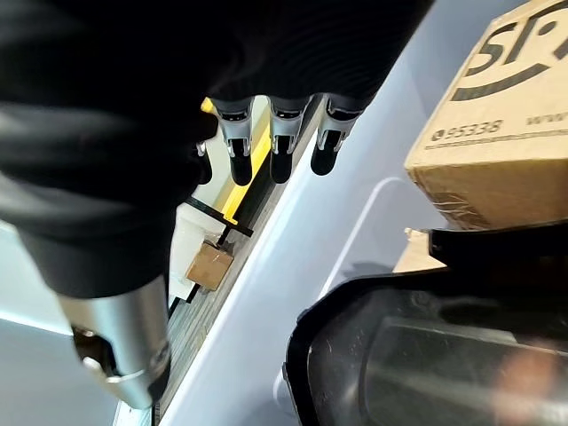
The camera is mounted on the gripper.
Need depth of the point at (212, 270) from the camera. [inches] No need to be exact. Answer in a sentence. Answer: It's roughly 55 inches from the lens.
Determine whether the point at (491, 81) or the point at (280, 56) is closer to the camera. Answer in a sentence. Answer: The point at (280, 56) is closer.
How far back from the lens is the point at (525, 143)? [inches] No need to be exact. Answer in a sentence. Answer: The camera is 6 inches from the point at (525, 143).
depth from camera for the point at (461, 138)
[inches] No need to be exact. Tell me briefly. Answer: About 7 inches from the camera.
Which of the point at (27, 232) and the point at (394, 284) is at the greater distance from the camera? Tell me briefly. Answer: the point at (394, 284)
